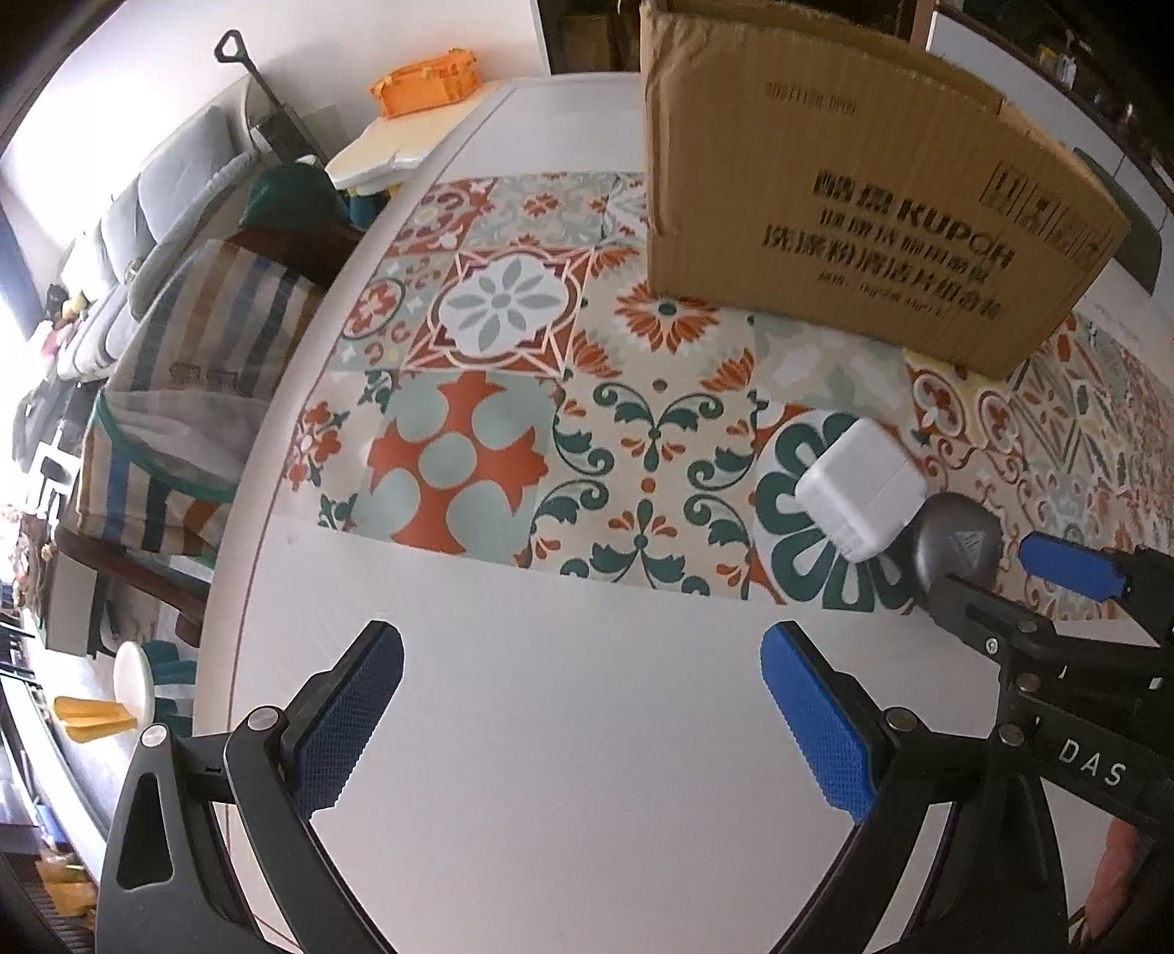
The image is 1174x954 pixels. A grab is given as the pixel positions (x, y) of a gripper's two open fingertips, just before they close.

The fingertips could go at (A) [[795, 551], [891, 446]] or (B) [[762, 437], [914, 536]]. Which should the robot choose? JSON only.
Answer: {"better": "A", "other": "blocked"}

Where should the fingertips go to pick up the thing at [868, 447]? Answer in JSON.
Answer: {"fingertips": [[767, 459], [885, 590]]}

